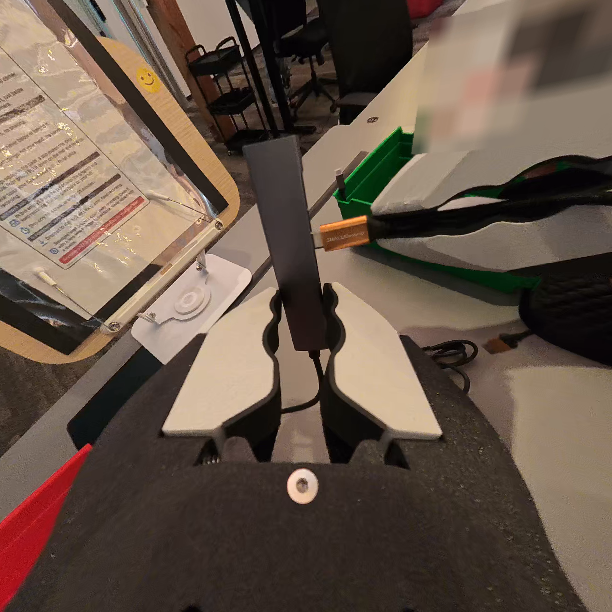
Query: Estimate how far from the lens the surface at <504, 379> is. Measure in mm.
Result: 302
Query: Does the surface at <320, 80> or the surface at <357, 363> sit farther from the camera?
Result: surface at <320, 80>
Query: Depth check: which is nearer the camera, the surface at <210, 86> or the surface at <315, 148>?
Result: surface at <315, 148>
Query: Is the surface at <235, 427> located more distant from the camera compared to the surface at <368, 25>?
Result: No.
